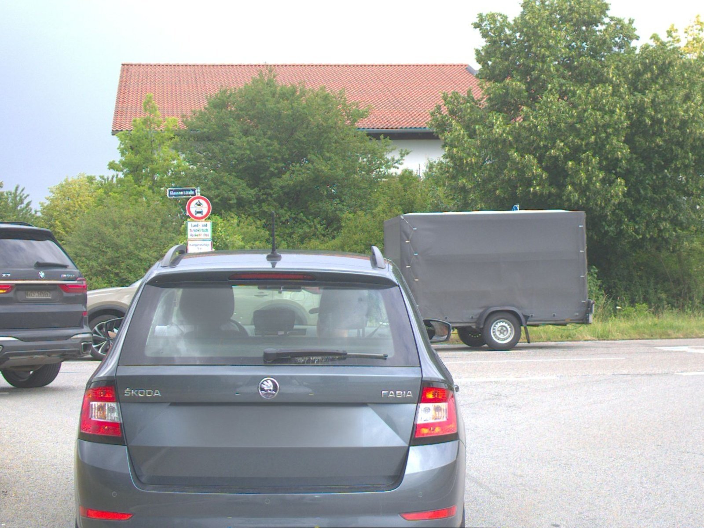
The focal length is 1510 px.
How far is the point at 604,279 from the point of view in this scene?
24795mm

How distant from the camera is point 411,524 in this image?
5.68 meters

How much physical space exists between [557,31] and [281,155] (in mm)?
9817

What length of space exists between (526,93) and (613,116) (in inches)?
98.4

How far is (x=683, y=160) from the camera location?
36.6 meters

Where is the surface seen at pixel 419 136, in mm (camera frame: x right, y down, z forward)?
(2391, -4489, 53468)

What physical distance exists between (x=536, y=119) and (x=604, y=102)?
291 cm

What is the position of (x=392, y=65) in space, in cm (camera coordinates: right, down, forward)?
(175, -859, 6575)

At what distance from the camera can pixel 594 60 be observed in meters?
37.2

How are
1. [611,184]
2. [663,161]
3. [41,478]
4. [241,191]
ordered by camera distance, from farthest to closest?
[241,191] → [663,161] → [611,184] → [41,478]

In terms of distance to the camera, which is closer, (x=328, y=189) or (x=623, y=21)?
(x=623, y=21)

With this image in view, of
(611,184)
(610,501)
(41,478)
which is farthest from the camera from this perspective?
(611,184)

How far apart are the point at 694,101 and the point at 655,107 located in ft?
3.16

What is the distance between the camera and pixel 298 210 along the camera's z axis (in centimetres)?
4229

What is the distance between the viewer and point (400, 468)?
5727 mm

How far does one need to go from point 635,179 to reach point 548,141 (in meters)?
2.24

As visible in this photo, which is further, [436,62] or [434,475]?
[436,62]

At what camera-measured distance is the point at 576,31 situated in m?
36.5

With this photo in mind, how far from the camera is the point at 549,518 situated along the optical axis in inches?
327

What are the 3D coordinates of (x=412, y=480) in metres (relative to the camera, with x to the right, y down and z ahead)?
(0.23, 0.82, 5.73)

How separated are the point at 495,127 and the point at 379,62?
30860mm

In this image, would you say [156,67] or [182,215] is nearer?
[182,215]

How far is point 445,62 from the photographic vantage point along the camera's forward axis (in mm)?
66067
